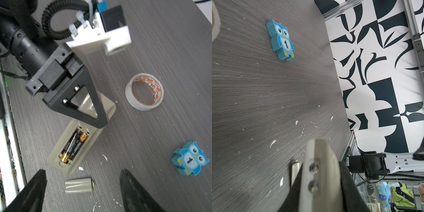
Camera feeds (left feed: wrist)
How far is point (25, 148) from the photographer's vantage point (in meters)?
0.241

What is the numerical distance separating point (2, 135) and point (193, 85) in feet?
1.729

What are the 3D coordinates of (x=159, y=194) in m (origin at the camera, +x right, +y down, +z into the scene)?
(0.114, 0.184, 0.288)

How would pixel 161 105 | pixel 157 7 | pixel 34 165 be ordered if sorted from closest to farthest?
1. pixel 34 165
2. pixel 161 105
3. pixel 157 7

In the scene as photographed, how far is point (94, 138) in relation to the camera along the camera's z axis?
0.180m

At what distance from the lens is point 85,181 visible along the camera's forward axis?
249mm

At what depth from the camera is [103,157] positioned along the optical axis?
0.279 m

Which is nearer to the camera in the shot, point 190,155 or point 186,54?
point 190,155

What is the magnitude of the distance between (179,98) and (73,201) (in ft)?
1.209

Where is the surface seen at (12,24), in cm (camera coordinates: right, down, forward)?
(-11.4, -9.3, 12.6)

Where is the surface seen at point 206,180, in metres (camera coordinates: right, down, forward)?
(0.229, 0.162, 0.326)

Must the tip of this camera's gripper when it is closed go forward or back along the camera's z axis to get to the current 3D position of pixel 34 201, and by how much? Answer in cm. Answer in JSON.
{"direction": "back", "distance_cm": 2.7}

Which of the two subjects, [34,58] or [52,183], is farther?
[52,183]

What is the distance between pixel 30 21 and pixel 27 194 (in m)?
0.159

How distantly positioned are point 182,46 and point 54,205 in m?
0.554

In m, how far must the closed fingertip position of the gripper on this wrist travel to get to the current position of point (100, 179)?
0.201

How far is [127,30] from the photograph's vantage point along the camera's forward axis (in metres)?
0.158

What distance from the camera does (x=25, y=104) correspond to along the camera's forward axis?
26.8 cm

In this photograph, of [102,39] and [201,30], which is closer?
[102,39]

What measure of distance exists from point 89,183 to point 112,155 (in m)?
0.077

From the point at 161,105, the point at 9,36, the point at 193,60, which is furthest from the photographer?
the point at 193,60

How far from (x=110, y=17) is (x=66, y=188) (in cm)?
29.5

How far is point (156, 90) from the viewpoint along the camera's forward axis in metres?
0.355

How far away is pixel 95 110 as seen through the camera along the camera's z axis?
0.168 metres

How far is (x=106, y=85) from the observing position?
336 mm

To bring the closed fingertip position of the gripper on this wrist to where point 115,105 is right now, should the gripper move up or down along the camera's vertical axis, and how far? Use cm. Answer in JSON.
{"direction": "up", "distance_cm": 5.1}

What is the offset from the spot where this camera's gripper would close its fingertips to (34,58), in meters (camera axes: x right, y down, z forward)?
(-0.069, -0.107, 0.042)
